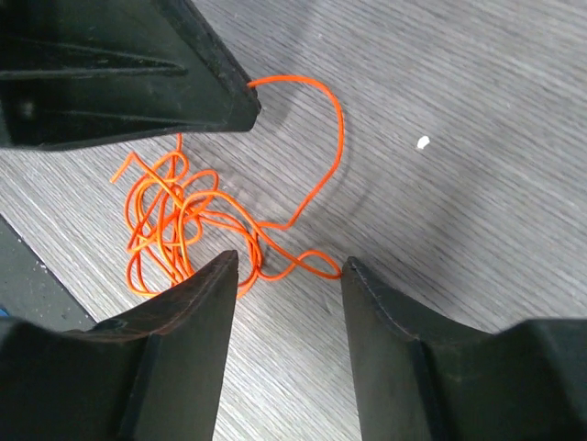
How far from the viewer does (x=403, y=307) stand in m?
0.091

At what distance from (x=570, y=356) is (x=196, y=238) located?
0.541 ft

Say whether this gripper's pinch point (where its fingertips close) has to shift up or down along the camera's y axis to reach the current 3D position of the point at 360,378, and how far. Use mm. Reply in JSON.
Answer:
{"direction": "down", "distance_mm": 30}

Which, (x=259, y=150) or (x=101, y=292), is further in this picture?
(x=101, y=292)

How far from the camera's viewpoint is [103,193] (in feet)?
0.680

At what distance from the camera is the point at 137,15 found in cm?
9.4

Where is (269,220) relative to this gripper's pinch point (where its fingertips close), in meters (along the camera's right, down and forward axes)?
(-0.009, -0.018, 0.016)

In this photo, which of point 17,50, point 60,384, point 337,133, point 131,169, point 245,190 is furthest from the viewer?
point 131,169

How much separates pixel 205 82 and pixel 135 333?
0.269 ft

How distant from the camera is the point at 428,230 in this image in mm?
137

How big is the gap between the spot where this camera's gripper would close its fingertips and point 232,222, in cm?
4.0

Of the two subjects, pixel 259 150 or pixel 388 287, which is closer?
pixel 388 287

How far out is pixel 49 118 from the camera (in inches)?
4.13

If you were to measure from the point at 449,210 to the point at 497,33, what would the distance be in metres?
0.063

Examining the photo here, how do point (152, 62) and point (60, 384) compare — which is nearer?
point (60, 384)

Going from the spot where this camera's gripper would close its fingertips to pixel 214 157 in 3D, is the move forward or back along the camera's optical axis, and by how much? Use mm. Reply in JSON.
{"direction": "forward", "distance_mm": 25}

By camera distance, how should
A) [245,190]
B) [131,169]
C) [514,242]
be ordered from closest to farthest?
[514,242] < [245,190] < [131,169]

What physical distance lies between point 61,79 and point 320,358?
0.141 metres

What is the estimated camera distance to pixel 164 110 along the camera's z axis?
11.9 centimetres

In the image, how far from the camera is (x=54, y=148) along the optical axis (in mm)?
104

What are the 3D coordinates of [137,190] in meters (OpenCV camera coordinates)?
(-0.084, -0.016, 0.191)

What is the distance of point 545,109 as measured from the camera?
0.390 feet

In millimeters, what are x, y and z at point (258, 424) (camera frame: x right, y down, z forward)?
(-18, 101, 178)

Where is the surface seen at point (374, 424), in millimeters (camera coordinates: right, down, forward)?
(20, 52, 91)

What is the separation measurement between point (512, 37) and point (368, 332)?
0.110 m

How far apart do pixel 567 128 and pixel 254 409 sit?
0.177 metres

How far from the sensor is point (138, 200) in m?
0.191
